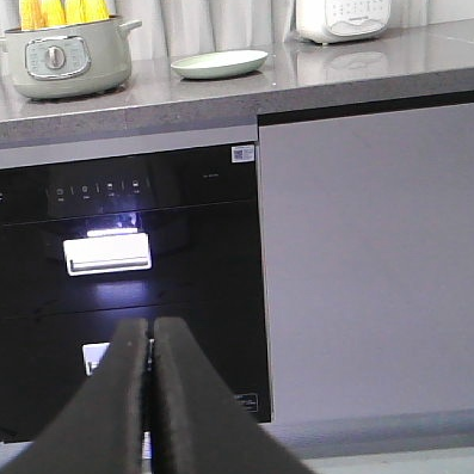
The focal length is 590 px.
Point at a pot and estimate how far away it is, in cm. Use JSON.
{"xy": [75, 59], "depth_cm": 108.8}
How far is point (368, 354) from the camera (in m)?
1.209
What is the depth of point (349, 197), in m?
1.075
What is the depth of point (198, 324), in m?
1.200
